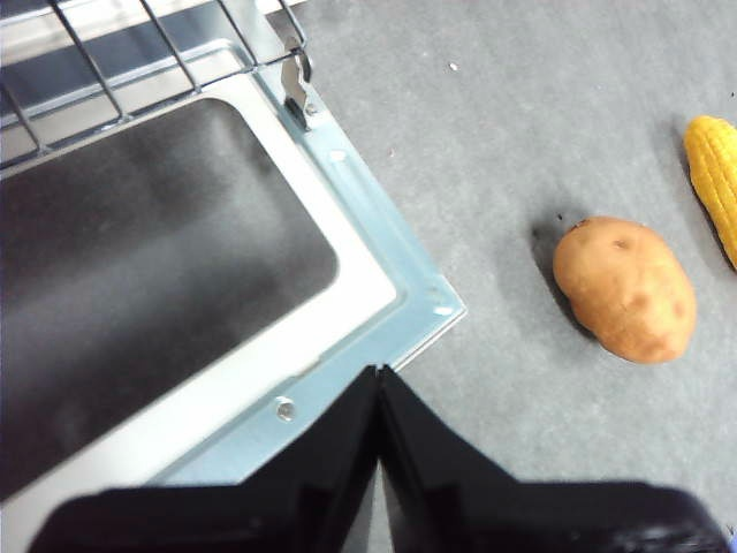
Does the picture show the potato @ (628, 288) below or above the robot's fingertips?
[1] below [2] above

2

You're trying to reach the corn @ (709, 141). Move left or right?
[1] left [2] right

2

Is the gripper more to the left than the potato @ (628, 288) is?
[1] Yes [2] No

1

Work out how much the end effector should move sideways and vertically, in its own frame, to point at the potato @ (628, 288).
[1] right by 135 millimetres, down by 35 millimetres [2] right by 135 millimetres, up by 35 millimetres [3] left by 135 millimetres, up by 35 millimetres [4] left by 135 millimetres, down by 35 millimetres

1

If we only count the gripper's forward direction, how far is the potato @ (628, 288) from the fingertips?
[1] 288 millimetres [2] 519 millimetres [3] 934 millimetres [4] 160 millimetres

4

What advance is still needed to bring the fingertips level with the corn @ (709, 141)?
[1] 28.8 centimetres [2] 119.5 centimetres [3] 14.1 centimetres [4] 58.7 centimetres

1

